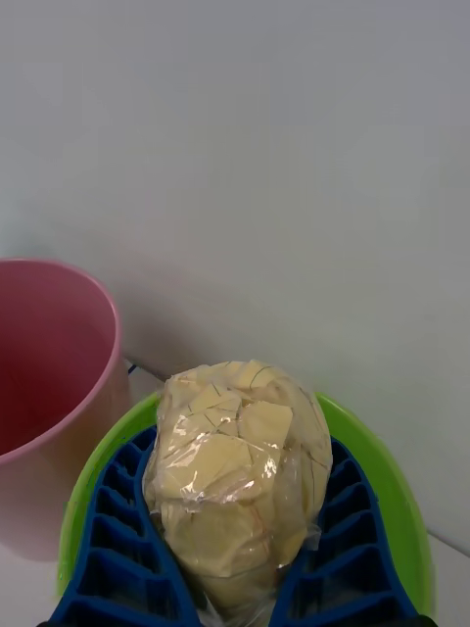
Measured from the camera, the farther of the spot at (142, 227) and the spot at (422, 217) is the spot at (142, 227).
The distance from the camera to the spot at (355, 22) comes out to 6.5 in.
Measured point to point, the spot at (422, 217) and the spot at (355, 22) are 3.8 in apart.
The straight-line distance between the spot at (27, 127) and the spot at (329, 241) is 10.6 in.
